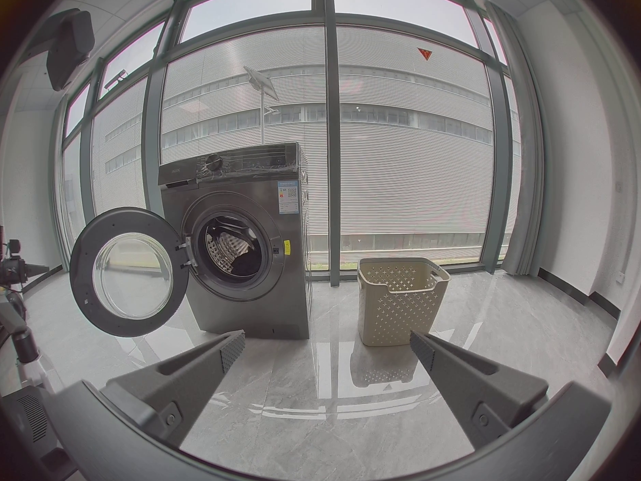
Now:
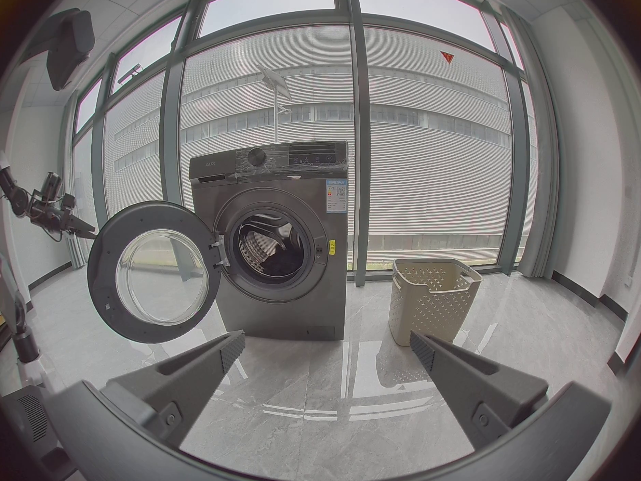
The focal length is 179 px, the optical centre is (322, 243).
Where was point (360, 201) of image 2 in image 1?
[331, 201]
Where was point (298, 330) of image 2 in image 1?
[264, 328]
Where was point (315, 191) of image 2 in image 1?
[267, 193]
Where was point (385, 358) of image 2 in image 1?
[349, 358]
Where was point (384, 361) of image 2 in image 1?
[348, 361]
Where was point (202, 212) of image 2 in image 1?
[170, 216]
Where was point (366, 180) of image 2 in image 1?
[336, 180]
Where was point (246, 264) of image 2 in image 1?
[213, 265]
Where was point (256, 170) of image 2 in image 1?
[214, 175]
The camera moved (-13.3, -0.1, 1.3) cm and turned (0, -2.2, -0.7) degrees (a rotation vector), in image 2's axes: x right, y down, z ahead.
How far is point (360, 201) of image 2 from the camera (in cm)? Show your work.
Same point in image 1: (331, 201)
Lens distortion: small
With the camera's turn undone = (331, 201) rotated by (0, 2.2, 0.7) degrees = (338, 201)
Disparity in x = 338 - 360 = -22 px
Pixels from centre = 338 - 322 = 16 px
Depth = (focal length · move right - pixels from centre · move ahead) / disparity = (179 · (-13.3) - 16 · 1.3) / (-22) = (-2380.7 - 20.8) / (-22) = -2401.5 / (-22) = 109.2 cm
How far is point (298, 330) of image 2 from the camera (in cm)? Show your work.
Same point in image 1: (264, 328)
Lens distortion: too large to triangulate
Estimated depth ≈ 74.8 cm
